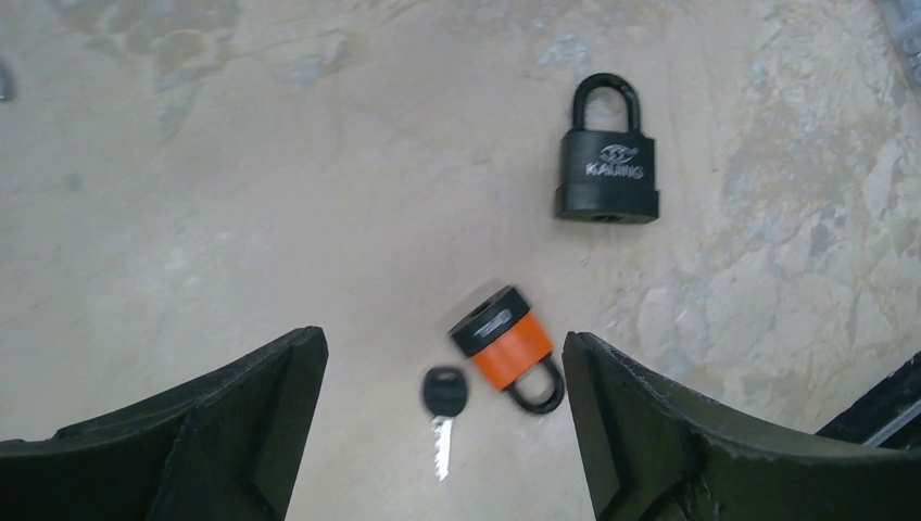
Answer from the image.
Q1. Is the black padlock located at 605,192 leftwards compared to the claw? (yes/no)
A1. No

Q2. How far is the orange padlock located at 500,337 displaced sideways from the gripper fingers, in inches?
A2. Right: 1.0 inches

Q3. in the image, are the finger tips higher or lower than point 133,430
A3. Higher

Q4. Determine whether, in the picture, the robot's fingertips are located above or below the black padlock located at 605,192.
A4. Below

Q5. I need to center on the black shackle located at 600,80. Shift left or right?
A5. Right

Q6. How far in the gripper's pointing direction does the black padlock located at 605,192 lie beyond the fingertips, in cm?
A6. Approx. 11.8 centimeters

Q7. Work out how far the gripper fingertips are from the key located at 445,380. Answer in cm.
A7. Approx. 12.4 centimeters

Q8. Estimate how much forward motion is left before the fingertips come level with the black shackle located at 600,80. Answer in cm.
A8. Approx. 18.2 centimeters

